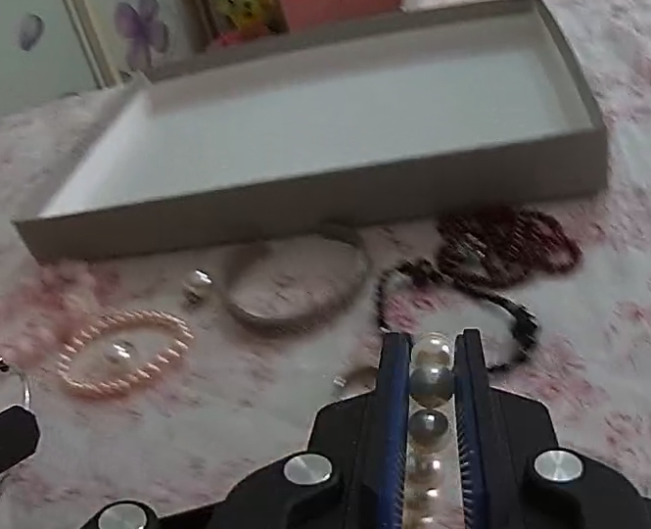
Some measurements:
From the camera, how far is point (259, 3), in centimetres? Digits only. 211.7
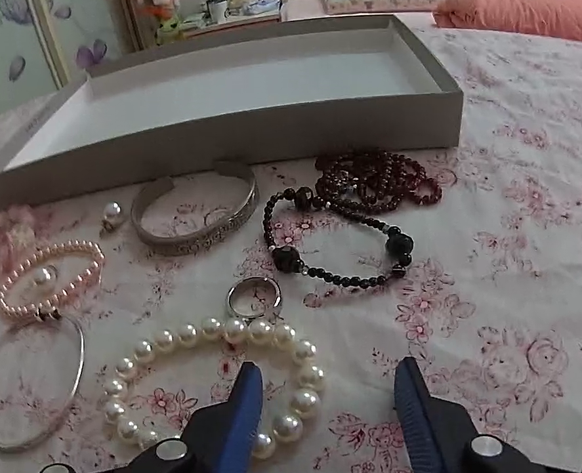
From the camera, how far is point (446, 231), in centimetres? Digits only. 16.8
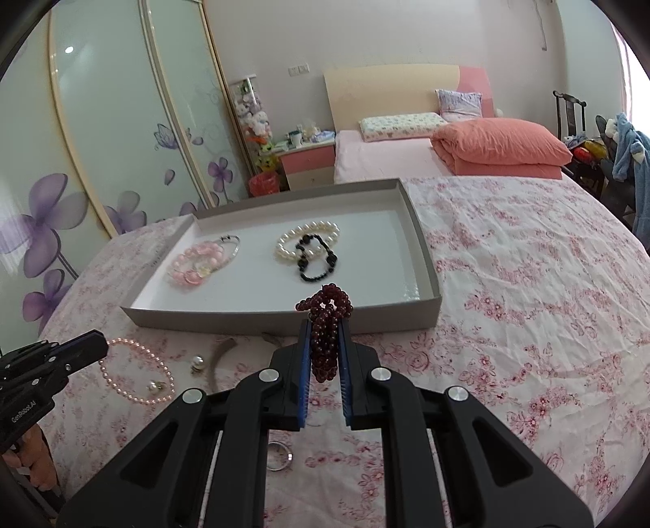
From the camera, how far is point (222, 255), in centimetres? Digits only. 30.2
